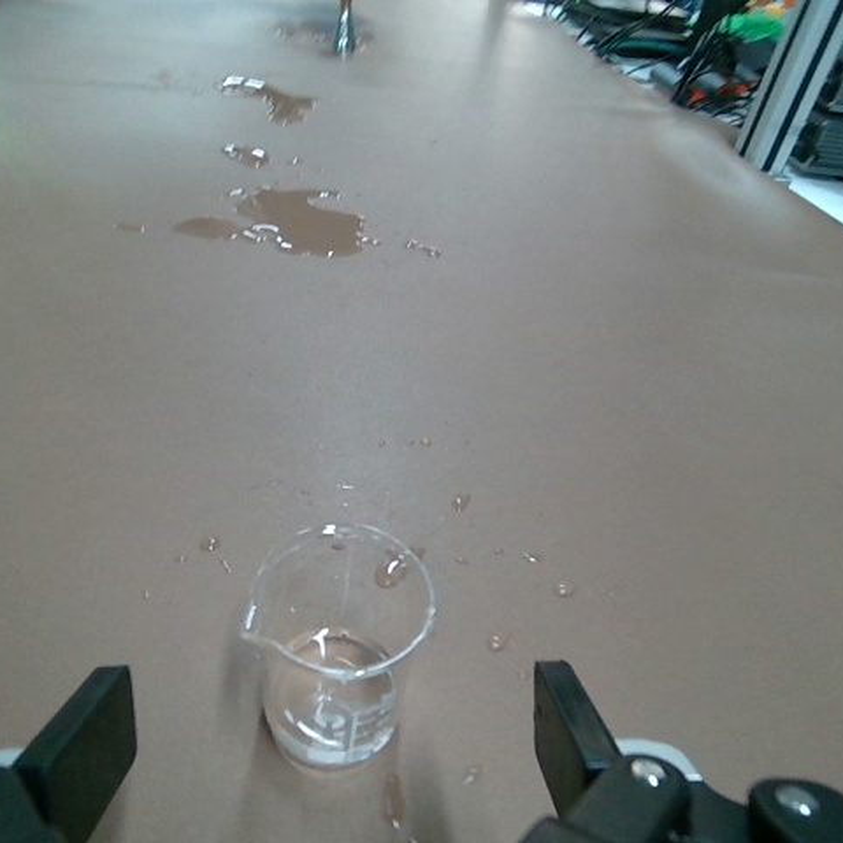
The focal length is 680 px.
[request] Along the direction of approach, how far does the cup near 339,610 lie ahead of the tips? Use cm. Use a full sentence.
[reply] In the pointing direction, the distance still to close between the jaws and the cup near 339,610 is 8.6 cm.
